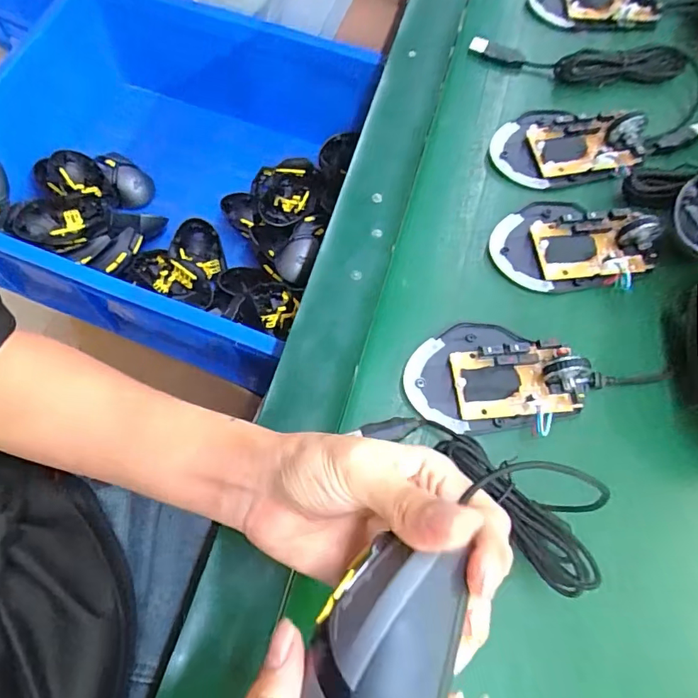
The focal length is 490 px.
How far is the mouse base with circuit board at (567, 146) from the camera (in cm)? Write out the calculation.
Endpoints: (488, 151), (644, 151)
Physical span ~ 11.8 cm
Span in the image = 644 - 488 = 156 px
Distance from the camera = focal length * physical span / span in the image = 490 * 11.8 / 156 = 37.1 cm
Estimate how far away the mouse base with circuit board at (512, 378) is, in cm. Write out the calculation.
Endpoints: (401, 375), (598, 377)
Physical span ~ 12.3 cm
Span in the image = sqrt((598 - 401)**2 + (377 - 375)**2) = 197 px
Distance from the camera = focal length * physical span / span in the image = 490 * 12.3 / 197 = 30.6 cm
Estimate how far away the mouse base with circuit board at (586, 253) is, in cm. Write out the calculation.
Endpoints: (486, 247), (659, 247)
Physical span ~ 11.9 cm
Span in the image = 659 - 486 = 173 px
Distance from the camera = focal length * physical span / span in the image = 490 * 11.9 / 173 = 33.7 cm
